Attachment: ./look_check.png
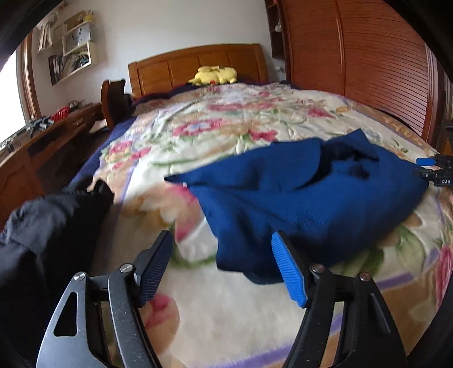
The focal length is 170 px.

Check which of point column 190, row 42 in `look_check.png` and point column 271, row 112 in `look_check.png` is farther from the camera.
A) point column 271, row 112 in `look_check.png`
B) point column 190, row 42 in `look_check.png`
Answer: B
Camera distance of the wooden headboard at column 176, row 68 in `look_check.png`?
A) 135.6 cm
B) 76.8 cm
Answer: A
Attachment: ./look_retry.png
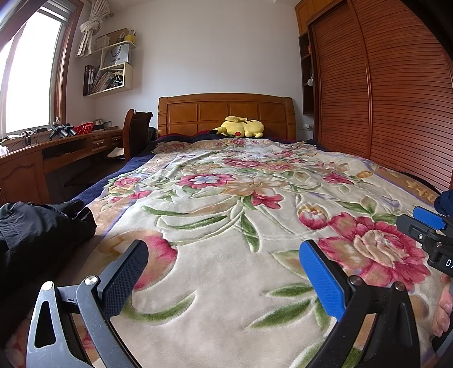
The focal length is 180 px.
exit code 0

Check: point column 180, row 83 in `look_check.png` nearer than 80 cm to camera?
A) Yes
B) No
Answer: B
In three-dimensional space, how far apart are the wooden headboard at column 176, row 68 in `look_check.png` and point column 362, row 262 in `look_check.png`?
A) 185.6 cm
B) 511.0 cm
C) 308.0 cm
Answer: A
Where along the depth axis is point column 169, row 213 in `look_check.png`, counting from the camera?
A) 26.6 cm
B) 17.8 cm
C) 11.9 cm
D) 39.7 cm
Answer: A
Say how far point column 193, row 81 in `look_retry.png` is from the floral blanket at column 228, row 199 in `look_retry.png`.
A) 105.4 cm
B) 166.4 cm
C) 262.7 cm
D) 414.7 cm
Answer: B
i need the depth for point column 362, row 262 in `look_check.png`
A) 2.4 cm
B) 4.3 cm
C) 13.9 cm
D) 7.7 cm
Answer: C
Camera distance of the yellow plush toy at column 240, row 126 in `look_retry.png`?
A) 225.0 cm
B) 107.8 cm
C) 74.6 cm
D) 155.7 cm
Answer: D
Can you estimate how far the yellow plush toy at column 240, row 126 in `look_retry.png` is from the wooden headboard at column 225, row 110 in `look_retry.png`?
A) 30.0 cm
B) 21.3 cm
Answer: A
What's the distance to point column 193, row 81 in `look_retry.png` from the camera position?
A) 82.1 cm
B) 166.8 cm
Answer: B
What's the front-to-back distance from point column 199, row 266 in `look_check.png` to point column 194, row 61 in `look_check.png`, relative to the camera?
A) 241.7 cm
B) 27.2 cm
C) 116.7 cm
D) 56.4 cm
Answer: C
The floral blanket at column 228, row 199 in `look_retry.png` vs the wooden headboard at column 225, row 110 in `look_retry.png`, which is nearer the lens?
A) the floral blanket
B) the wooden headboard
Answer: A
